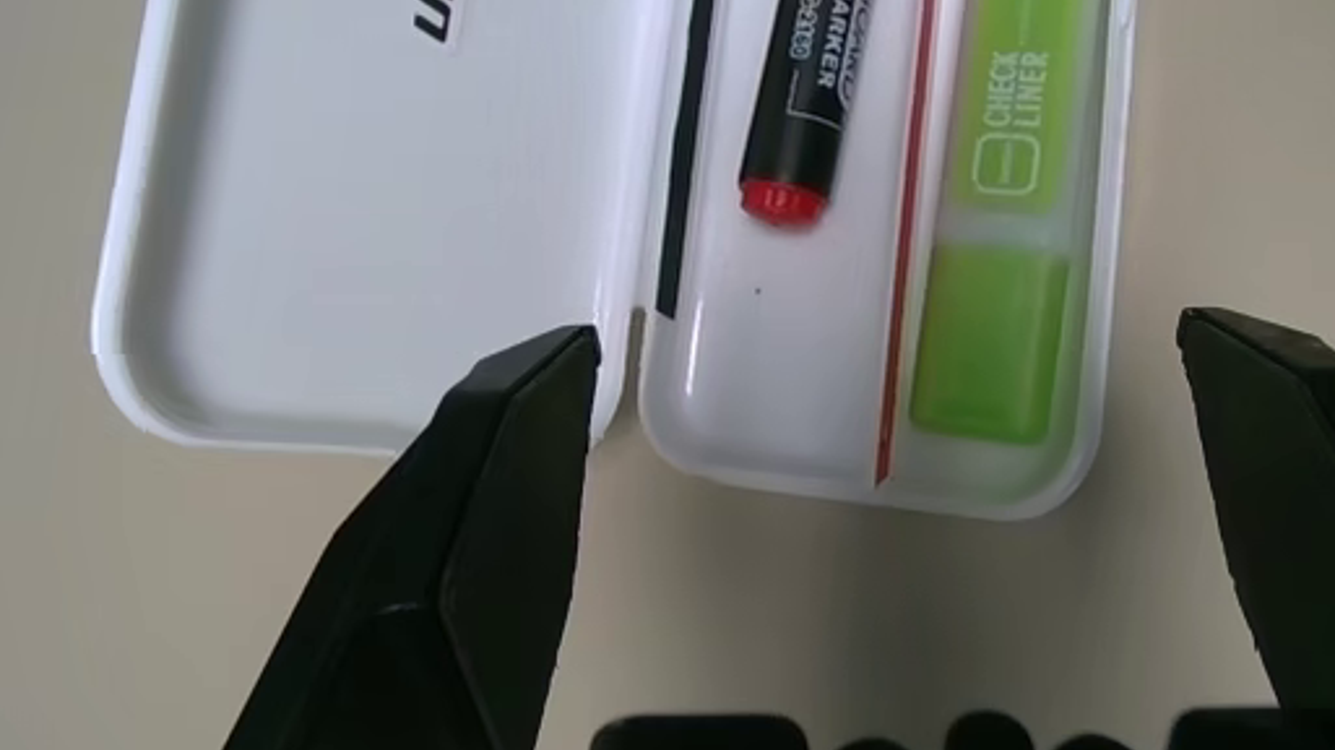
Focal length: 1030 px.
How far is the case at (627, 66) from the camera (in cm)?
16.7
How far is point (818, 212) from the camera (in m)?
0.20
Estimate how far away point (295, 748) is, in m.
0.07
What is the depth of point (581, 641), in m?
0.20
